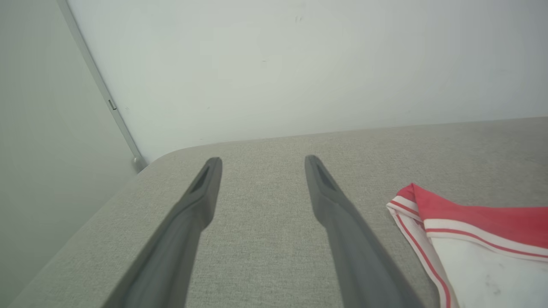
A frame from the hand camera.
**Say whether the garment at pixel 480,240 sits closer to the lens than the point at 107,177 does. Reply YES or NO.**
YES

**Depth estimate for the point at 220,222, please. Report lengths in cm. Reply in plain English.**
Looking through the camera, the point at 220,222 is about 28.1cm away.

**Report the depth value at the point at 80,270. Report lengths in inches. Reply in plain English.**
From the viewpoint of this photo, the point at 80,270 is 10.0in away.

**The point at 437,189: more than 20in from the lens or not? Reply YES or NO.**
NO

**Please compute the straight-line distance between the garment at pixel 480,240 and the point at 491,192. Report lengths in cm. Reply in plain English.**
The segment joining the garment at pixel 480,240 and the point at 491,192 has a length of 11.9cm.

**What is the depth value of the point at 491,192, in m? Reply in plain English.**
The z-distance from the camera to the point at 491,192 is 0.252m.

